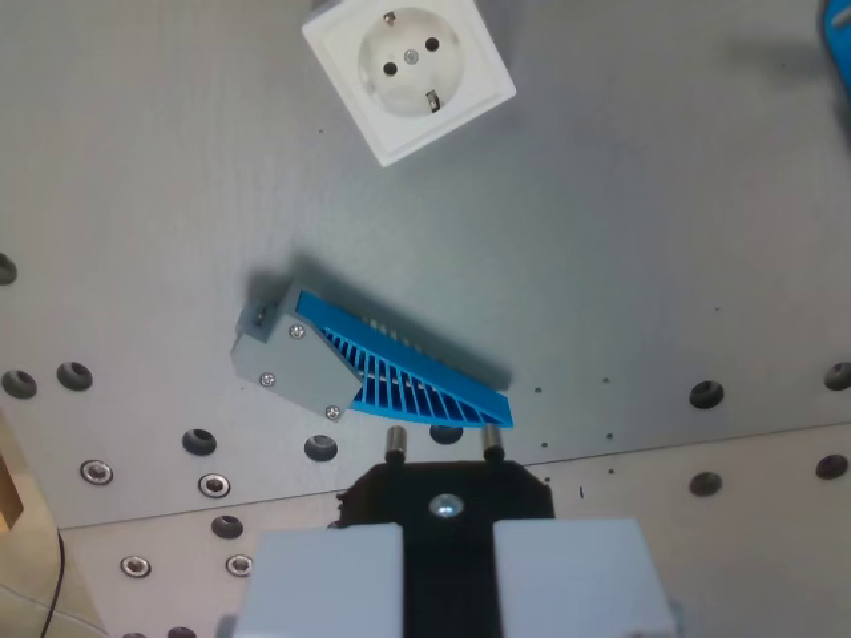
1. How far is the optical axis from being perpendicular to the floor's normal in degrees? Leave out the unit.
63
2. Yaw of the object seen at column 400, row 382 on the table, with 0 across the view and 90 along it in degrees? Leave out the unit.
33
